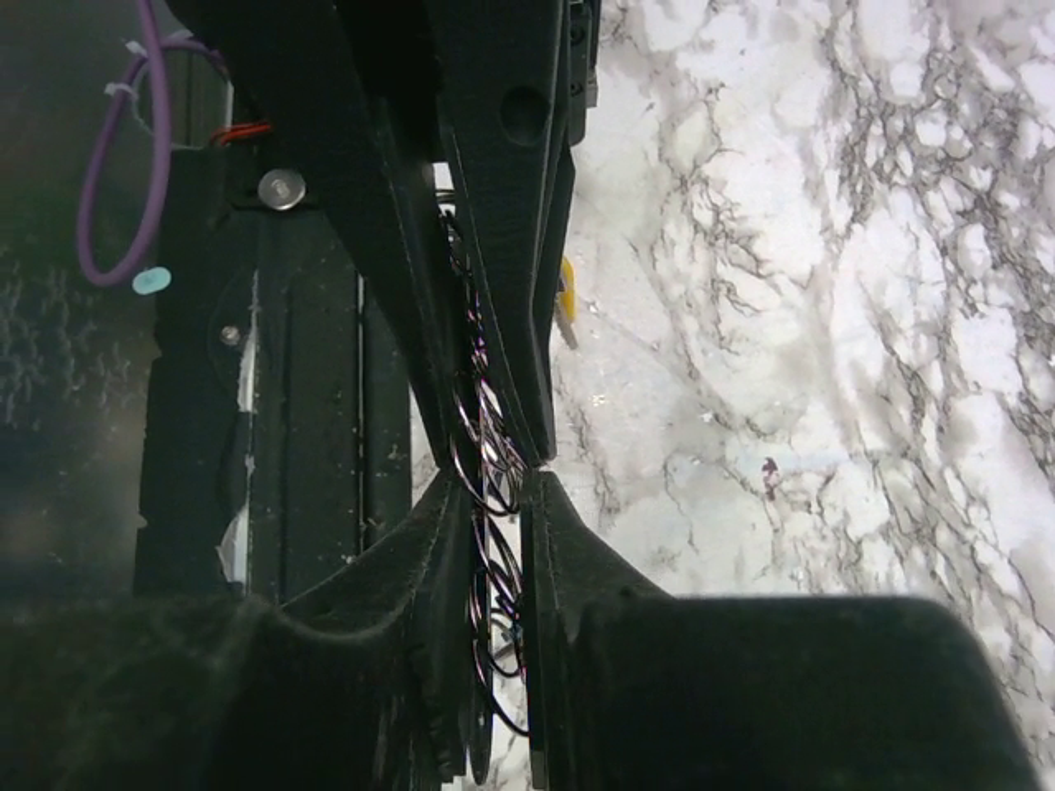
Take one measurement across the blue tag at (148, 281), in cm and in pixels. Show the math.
True size ≈ 2.4 cm
Edges: (132, 287), (170, 274)
Apparent size = sqrt((170 - 132)^2 + (287 - 274)^2) = 40 px
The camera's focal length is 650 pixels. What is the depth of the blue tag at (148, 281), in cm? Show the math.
Distance = focal length * true size / apparent size = 650 * 2.4 / 40 = 39.0 cm
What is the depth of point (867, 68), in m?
0.45
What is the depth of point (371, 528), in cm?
37.4
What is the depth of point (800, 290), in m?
0.41
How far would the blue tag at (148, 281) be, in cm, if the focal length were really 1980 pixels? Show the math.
Distance = focal length * true size / apparent size = 1980 * 2.4 / 40 = 118.8 cm
